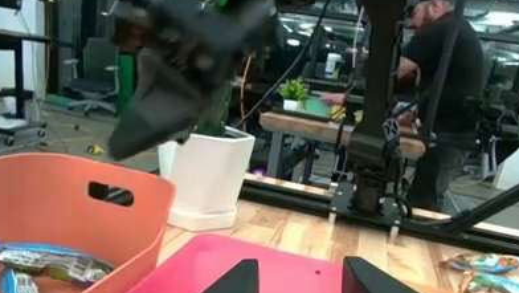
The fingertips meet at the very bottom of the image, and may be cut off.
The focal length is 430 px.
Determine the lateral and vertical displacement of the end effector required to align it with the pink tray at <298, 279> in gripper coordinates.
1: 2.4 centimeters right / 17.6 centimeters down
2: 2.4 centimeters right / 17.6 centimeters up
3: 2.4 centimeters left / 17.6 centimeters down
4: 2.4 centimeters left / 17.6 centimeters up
1
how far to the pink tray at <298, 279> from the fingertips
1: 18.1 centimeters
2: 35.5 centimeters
2
